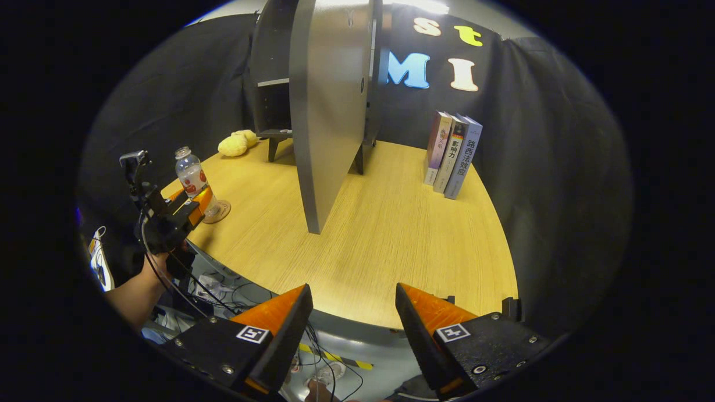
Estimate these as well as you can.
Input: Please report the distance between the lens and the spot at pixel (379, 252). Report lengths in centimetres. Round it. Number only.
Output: 33
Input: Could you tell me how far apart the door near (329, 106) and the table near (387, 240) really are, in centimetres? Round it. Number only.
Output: 29
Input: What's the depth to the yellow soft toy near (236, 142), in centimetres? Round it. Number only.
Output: 55
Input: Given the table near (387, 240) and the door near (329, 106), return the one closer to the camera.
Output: door
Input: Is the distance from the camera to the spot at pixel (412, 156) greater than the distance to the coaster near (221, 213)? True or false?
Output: true
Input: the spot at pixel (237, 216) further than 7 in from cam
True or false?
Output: true
